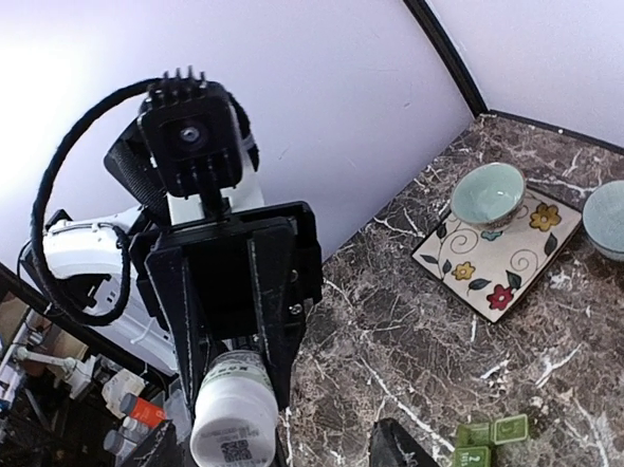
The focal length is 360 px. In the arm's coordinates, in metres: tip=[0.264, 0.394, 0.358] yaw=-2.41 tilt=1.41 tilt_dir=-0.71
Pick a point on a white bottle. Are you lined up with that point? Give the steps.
White bottle: pixel (233, 443)
Where the gripper would land, going straight down: (277, 438)
Gap right in the image ≈ -0.013 m
Gap up in the image ≈ -0.001 m
Image right, in the arm's axes = (cos(yaw), sin(yaw)) = (cos(-2.41), sin(-2.41)) = (-0.744, -0.668)
Image up, in the arm's axes = (-sin(yaw), cos(yaw)) = (0.668, -0.744)
Move = gap right × image right + gap up × image up = -0.013 × (-0.744, -0.668) + (-0.001) × (0.668, -0.744) = (0.009, 0.009) m
Goal = tip + move = (0.264, 0.394) + (0.009, 0.009) = (0.273, 0.403) m
Distance to move = √(0.009² + 0.009²) = 0.013 m
Lined up (within 0.02 m)? 0.013 < 0.02, so yes
